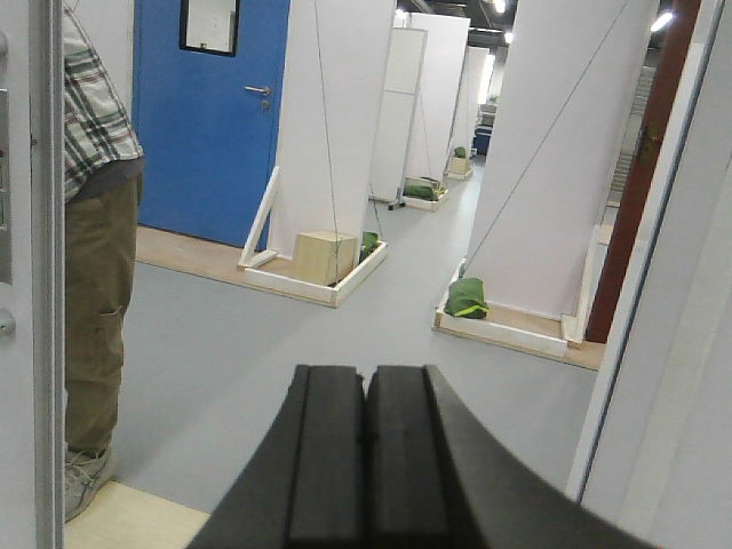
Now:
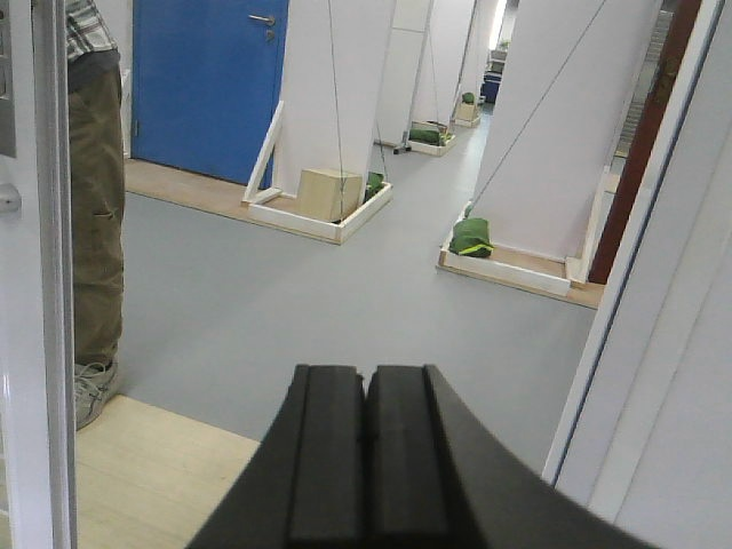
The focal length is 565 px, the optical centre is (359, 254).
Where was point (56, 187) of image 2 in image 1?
[50, 308]
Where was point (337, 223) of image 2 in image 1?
[333, 286]
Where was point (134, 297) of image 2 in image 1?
[128, 372]
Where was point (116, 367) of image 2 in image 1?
[109, 454]
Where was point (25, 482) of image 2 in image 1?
out of view
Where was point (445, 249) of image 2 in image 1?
[440, 311]
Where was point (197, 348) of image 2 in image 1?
[191, 426]
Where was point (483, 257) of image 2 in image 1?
[479, 319]
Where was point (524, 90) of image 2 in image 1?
[512, 153]
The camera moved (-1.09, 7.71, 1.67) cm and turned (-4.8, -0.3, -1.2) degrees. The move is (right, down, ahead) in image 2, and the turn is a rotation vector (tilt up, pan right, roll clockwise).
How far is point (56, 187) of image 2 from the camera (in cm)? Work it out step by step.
Match in image 1: (50, 308)
Lens distortion: small
With the camera's turn undone = (50, 308) rotated by (4.8, 0.3, 1.2) degrees = (54, 254)
Parallax in y = 254 - 187 = 67 px
Pixels from centre = 254 - 254 = 0 px
Depth = (focal length · move down - pixels from centre · move ahead) / parallax = (565 · 7.71 - 0 · 1.67) / 67 = (4356.15 - 0) / 67 = 4356.15 / 67 = 65.0 cm
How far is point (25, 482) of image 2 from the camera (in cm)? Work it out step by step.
Match in image 1: out of view, so can't triangulate
Depth ≈ 80.1 cm
